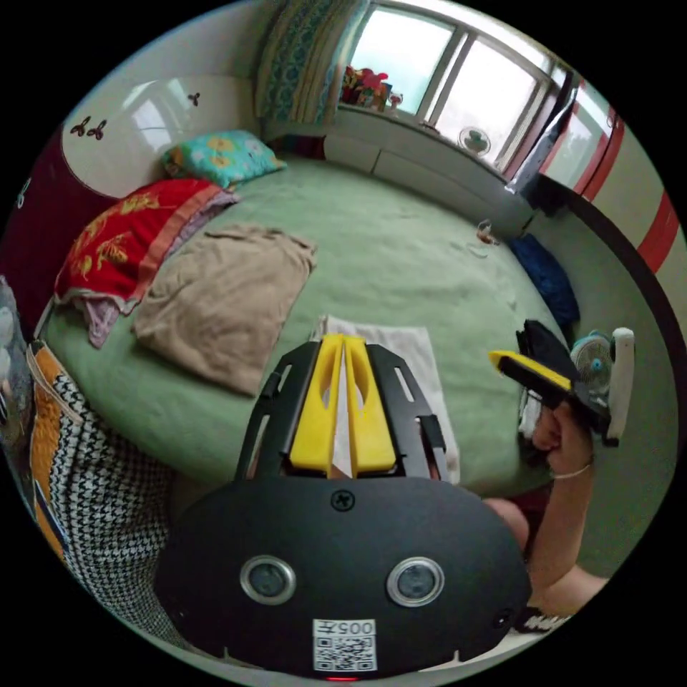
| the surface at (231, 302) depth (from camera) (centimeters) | 36.6 |
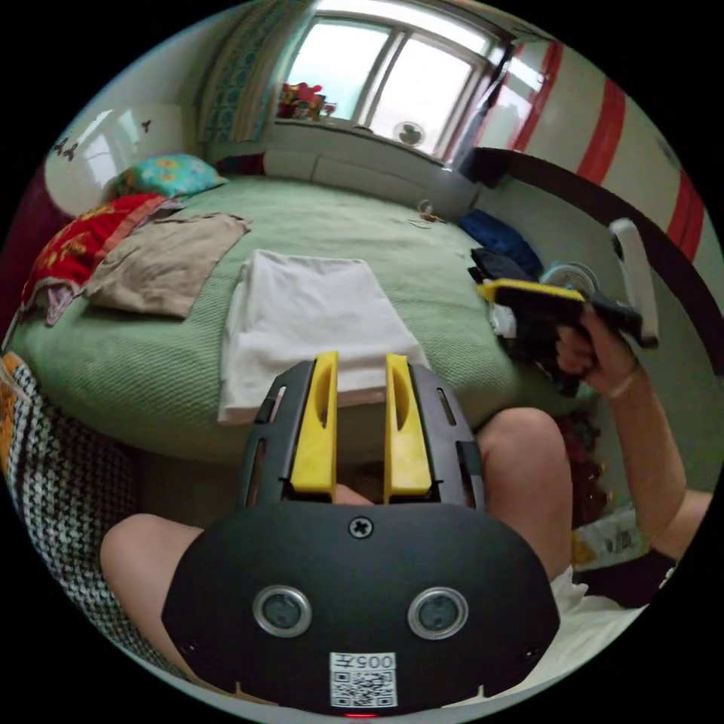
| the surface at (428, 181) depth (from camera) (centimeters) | 145.4 |
